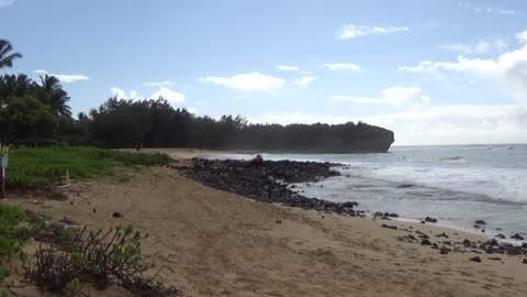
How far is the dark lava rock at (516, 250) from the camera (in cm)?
1066.4
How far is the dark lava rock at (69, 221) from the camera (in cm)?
776.6
